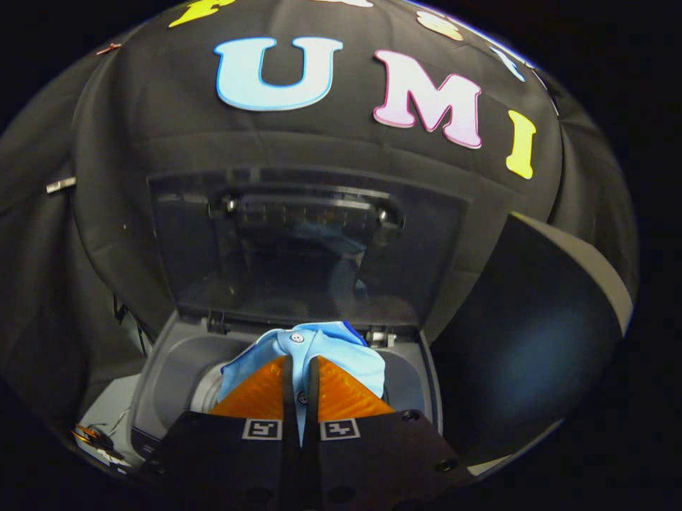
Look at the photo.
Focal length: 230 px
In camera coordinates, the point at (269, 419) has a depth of 65 millimeters.
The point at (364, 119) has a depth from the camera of 485 millimeters.
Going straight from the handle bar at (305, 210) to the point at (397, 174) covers 448 millimeters.
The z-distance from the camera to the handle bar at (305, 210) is 223 millimeters.
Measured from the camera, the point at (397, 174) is 577 millimeters away.
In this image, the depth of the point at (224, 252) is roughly 238 millimeters.
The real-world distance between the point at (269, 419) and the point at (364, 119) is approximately 630 millimeters.
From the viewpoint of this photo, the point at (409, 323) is 307 millimeters away.
